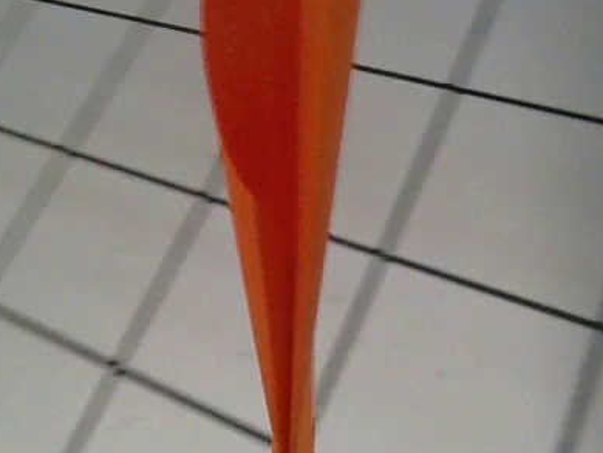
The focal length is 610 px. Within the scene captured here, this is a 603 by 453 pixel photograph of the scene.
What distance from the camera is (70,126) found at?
370mm

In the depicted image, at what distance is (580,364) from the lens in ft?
0.836

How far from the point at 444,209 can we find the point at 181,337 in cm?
14.2

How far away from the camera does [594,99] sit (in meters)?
0.308

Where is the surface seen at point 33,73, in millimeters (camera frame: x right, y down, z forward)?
(-175, -99, 396)

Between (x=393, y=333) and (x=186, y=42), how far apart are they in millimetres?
222

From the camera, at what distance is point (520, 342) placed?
26.3 cm

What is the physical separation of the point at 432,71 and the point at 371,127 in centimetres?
4.5

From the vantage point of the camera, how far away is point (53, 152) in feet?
1.192

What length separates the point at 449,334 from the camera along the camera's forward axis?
0.270 meters

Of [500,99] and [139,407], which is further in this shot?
[500,99]

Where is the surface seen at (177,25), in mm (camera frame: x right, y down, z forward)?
(-78, -125, 388)

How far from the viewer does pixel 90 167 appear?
0.352 meters

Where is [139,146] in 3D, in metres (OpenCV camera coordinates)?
(-0.093, -0.046, 0.352)

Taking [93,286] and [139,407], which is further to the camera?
[93,286]

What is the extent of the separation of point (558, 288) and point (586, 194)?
49 millimetres

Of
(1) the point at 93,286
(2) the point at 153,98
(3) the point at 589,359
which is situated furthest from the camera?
(2) the point at 153,98

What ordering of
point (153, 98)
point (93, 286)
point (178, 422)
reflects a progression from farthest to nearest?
1. point (153, 98)
2. point (93, 286)
3. point (178, 422)

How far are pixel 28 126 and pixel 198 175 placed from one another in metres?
0.126

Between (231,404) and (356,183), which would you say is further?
(356,183)

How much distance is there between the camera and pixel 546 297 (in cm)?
27.0

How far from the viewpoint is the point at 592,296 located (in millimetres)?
266
